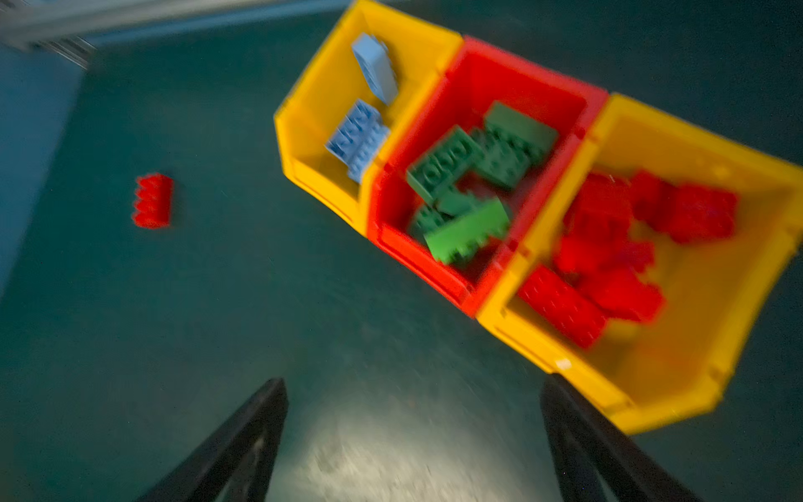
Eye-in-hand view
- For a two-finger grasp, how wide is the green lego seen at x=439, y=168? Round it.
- 3 cm.
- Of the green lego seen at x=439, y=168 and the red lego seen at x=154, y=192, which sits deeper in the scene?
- The red lego.
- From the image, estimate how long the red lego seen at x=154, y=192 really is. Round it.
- 7 cm.
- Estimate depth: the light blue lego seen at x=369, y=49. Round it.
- 27 cm.
